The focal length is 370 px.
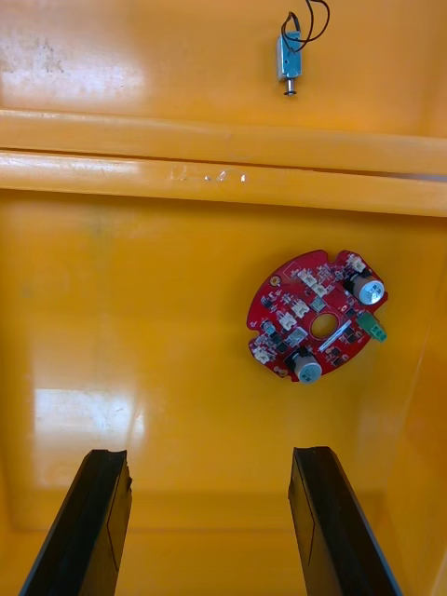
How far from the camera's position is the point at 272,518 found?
0.982ft

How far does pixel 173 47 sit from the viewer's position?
0.626ft

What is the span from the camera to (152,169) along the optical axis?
0.491ft

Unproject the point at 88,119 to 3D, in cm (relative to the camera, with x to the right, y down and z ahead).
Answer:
(-5.0, -6.7, 14.3)

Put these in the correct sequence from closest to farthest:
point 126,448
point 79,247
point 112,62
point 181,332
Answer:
1. point 112,62
2. point 79,247
3. point 181,332
4. point 126,448

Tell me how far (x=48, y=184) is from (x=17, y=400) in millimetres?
175

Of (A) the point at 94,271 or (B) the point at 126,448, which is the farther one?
(B) the point at 126,448

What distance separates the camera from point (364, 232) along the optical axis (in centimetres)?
22.8

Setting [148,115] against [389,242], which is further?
[389,242]

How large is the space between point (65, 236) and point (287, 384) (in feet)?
0.583

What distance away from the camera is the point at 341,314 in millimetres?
235

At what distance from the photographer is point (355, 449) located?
0.926 ft

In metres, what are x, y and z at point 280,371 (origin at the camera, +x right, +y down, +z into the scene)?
(0.044, 0.055, 0.245)

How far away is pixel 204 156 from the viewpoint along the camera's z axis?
0.149 meters

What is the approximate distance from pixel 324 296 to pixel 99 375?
0.522 ft

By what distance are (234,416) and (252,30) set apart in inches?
9.52

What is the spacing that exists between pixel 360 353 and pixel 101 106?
0.227 metres

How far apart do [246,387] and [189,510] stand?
122 millimetres

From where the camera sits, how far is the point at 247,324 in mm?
229

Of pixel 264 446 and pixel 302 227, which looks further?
pixel 264 446

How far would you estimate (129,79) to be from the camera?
0.639 ft

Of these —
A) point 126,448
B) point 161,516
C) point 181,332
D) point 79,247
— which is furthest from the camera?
point 161,516

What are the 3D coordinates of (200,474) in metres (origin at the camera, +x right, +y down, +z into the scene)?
(-0.011, 0.144, 0.282)
